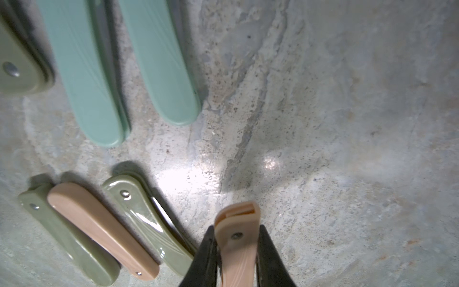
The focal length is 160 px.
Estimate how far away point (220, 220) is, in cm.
8.1
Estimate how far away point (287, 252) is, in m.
0.144
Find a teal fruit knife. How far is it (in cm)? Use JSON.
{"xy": [74, 19], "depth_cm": 6.3}
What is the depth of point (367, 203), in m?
0.120
